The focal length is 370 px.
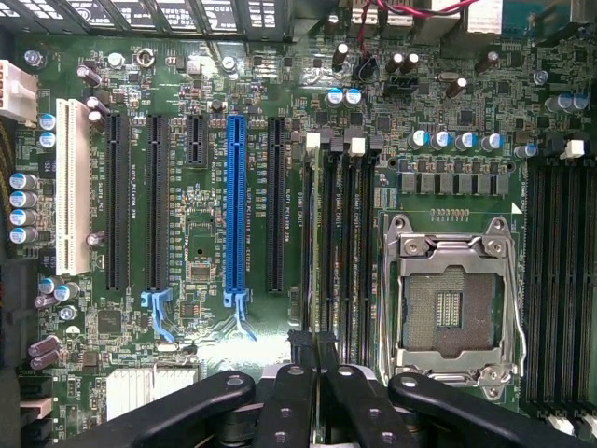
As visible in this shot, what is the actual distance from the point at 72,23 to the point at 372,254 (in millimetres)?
193

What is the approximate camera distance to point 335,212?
0.198m

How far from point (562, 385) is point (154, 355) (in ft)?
0.746

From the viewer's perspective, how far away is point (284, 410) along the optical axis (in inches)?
3.32

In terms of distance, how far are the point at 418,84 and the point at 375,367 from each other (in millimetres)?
156

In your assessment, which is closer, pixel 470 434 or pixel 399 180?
pixel 470 434

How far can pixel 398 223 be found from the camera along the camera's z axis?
20.0cm

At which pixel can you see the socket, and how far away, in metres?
(448, 299), 0.200 metres

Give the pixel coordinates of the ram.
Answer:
[315, 243]

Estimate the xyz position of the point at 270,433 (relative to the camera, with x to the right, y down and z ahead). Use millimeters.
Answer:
(-6, 42, 75)

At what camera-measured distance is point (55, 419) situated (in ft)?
0.637

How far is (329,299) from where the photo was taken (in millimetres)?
198

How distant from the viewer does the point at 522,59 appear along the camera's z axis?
20.2 centimetres

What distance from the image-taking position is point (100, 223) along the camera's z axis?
0.634 ft

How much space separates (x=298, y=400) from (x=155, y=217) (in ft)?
0.445

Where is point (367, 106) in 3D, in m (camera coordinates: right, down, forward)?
(0.038, -0.066, 0.199)

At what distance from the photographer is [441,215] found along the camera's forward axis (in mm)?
202
